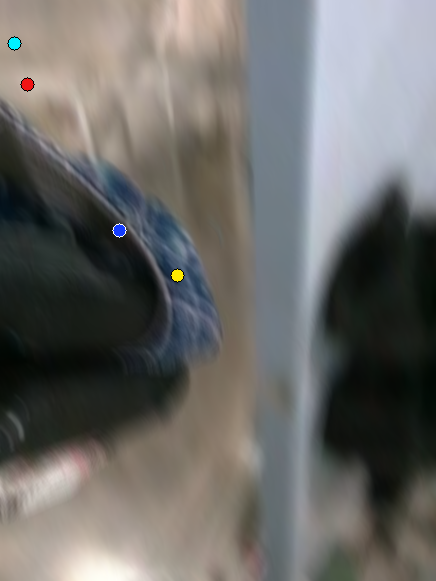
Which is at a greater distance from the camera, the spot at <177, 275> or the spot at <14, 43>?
spot at <14, 43>
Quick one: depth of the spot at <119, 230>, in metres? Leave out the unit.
0.089
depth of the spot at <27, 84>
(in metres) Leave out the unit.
0.891
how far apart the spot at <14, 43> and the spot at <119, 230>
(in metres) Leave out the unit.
0.953
